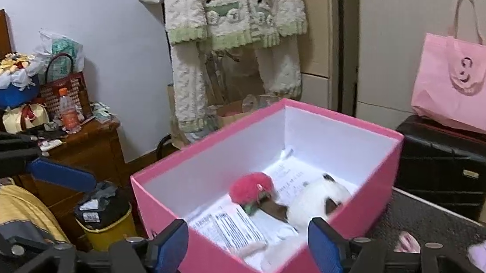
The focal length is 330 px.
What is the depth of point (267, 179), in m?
0.45
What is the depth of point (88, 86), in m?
1.39
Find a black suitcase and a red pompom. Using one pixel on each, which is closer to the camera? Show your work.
Black suitcase: at (447, 166), depth ~ 83.1 cm
Red pompom: at (245, 192), depth ~ 43.1 cm
Depths: 43.1 < 83.1
Closer: red pompom
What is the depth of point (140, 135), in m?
1.67
